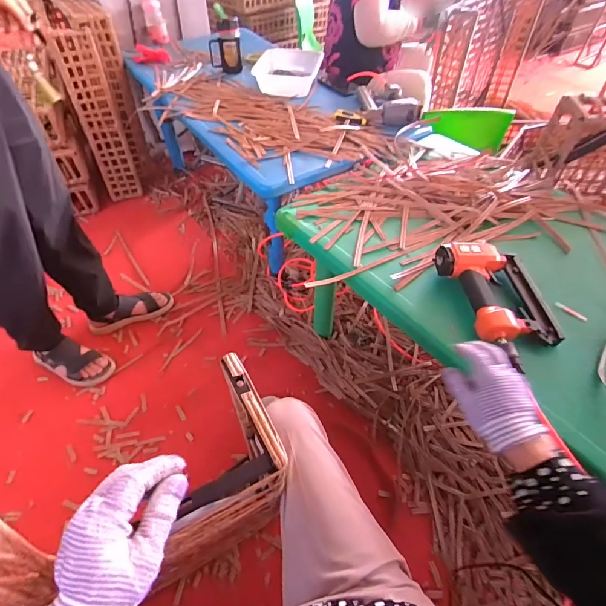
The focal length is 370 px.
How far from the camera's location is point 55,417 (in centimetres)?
102.4

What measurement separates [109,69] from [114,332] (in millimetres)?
960

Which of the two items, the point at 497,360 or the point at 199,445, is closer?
the point at 497,360

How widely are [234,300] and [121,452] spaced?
0.559 m

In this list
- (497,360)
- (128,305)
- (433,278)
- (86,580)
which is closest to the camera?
(86,580)

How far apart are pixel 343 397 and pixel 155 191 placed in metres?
1.282

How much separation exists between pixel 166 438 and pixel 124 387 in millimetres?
210

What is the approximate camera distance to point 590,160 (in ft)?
3.144

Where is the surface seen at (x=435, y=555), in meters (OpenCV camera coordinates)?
(0.286, 0.544, 0.799)

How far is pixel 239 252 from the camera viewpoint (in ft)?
4.758

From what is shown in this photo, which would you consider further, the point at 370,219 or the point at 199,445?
the point at 199,445

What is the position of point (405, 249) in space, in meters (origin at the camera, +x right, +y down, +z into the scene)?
(0.212, -0.111, 0.767)

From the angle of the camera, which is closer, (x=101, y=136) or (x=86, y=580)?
(x=86, y=580)

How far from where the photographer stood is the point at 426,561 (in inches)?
31.57

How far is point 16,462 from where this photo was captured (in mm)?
933

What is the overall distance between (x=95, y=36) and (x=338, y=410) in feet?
4.908

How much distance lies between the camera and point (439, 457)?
92.8 cm

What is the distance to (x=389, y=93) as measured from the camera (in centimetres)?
114.5

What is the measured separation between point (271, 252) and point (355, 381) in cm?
48.6

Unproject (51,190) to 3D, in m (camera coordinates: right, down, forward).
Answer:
(-0.593, -0.264, 0.874)

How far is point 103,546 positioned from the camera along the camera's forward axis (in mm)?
246

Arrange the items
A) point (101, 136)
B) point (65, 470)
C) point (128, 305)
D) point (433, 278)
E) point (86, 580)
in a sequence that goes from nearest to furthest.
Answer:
1. point (86, 580)
2. point (433, 278)
3. point (65, 470)
4. point (128, 305)
5. point (101, 136)

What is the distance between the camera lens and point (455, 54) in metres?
1.518
